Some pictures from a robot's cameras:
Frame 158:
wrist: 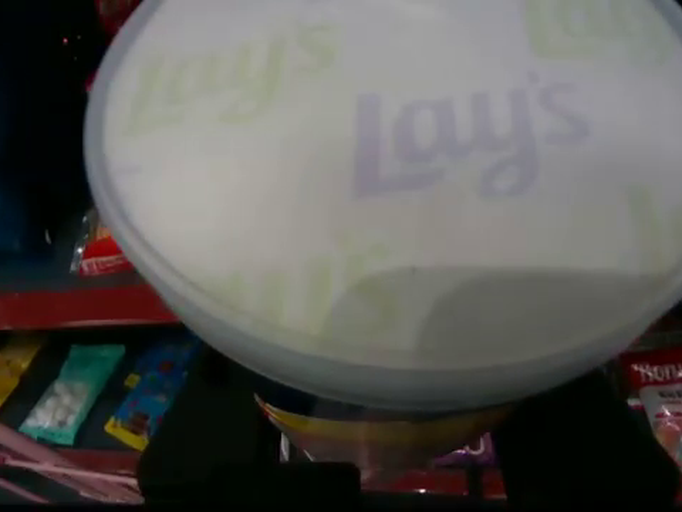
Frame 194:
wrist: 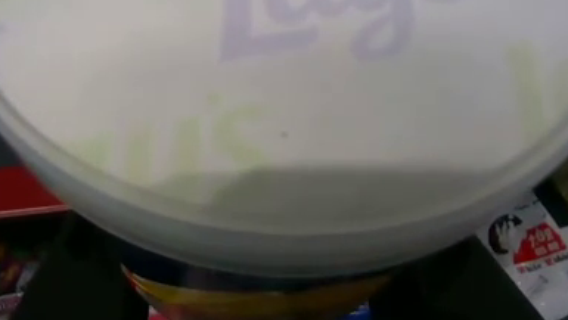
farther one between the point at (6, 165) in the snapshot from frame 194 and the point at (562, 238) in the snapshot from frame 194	point at (562, 238) in the snapshot from frame 194
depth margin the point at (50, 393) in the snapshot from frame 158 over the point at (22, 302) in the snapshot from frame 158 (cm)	37.8
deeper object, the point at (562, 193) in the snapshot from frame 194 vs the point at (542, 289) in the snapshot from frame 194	point at (562, 193) in the snapshot from frame 194
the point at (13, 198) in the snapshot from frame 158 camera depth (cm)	53.3
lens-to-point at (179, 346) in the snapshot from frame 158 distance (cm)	90.7
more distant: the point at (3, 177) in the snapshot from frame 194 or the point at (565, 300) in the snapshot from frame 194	point at (565, 300) in the snapshot from frame 194
